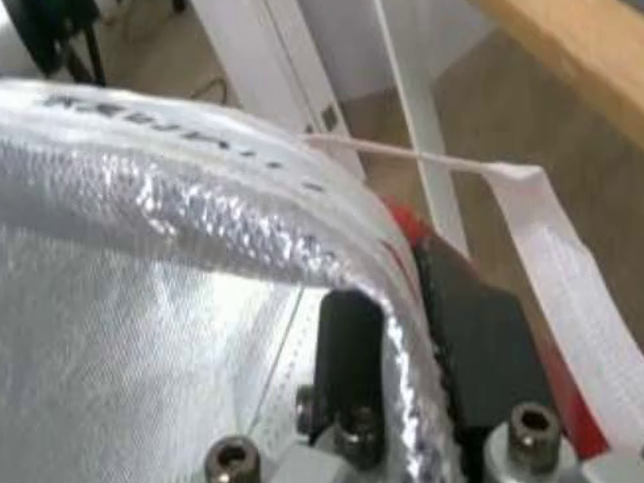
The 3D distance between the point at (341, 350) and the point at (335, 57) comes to 1520 millimeters.
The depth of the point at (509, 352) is 115 millimeters.
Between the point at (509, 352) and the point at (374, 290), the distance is 26 millimeters.
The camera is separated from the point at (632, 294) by 1032 millimeters.
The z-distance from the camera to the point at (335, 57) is 1588 millimeters.
